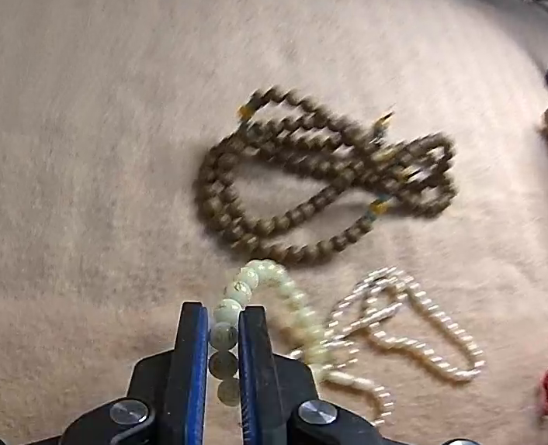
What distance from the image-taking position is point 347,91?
0.237 meters

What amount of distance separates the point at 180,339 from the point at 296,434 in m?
0.037

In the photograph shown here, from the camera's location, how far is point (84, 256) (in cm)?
15.7

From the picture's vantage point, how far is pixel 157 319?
15.7 cm

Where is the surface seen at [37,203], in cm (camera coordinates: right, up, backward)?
(-8.4, 0.6, -15.7)

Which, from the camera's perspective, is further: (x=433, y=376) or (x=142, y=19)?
(x=142, y=19)

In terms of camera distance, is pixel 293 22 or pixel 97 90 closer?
pixel 97 90

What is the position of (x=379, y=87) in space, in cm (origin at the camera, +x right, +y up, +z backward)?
(5.8, 7.2, -24.8)

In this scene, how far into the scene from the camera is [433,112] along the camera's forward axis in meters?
0.255

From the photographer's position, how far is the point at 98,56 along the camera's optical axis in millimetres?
193

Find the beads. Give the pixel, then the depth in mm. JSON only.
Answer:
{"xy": [230, 329], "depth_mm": 122}

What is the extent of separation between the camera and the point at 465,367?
0.633 feet

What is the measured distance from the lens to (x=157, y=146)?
0.606ft

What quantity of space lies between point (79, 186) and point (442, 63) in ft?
0.761

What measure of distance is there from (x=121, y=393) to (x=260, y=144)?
11.2 cm

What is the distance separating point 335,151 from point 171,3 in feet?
0.370

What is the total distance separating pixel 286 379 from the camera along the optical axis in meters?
0.095

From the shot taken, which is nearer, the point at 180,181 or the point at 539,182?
the point at 180,181
